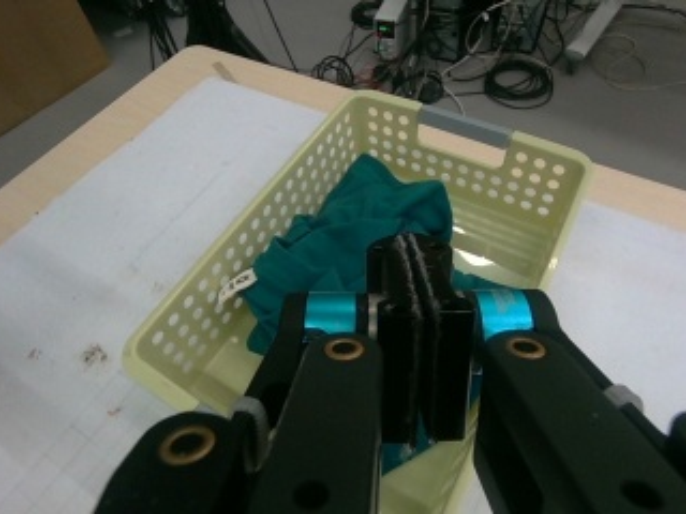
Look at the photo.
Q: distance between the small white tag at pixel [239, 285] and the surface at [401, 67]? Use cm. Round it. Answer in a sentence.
It comes to 146 cm.
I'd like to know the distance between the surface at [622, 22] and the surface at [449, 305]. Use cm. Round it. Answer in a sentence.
They're about 212 cm apart.
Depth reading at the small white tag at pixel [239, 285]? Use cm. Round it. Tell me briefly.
Approximately 32 cm.
